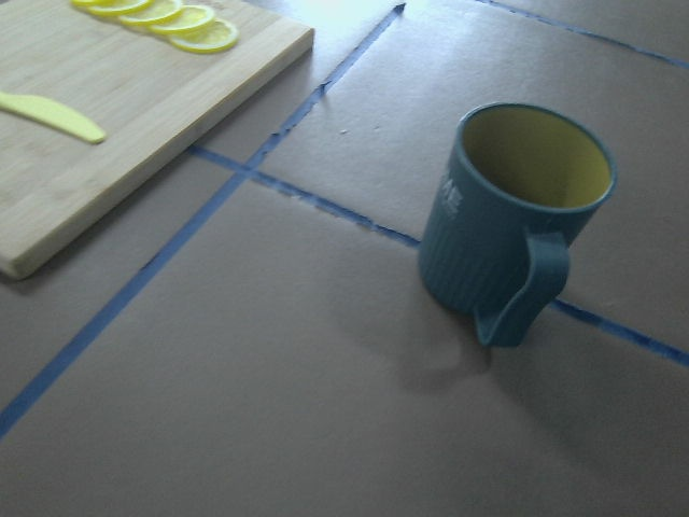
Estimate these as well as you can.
Weighing point x=243, y=394 against point x=447, y=298 for camera distance, the nearer is point x=243, y=394.
The range from the camera to point x=550, y=360 is 30 cm.
From the viewpoint of this photo, point x=90, y=120 is 36 cm away.
The camera's distance to point x=268, y=239 is greater than its distance to point x=643, y=436 by 6 cm.
